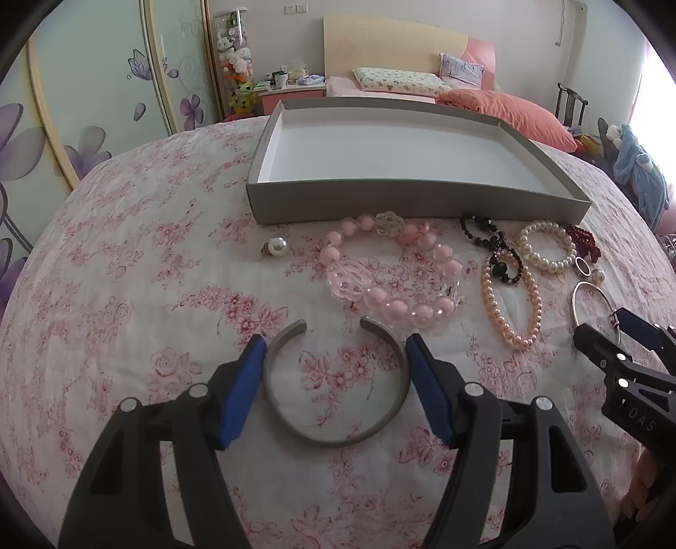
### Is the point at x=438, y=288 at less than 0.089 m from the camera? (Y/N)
N

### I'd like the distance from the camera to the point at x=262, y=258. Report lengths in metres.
0.160 m

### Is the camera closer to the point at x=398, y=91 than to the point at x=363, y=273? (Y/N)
N

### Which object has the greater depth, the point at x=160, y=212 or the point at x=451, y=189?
the point at x=160, y=212

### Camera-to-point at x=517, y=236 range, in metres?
0.173 m

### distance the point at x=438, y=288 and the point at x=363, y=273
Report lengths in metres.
0.046 m

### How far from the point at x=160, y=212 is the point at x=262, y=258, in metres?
0.128 m

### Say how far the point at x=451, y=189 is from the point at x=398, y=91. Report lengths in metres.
1.711 m

